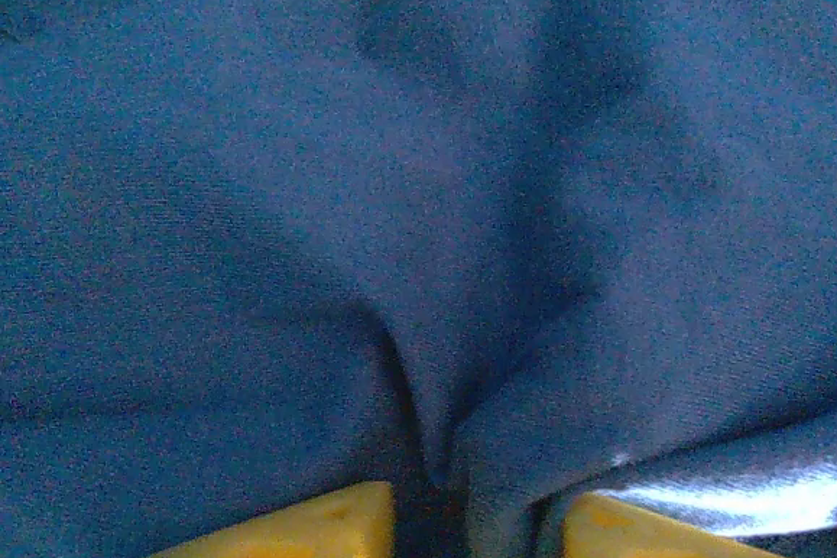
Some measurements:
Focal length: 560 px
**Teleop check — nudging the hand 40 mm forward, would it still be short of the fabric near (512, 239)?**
no

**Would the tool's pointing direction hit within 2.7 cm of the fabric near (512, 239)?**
no

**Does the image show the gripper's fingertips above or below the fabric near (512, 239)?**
below

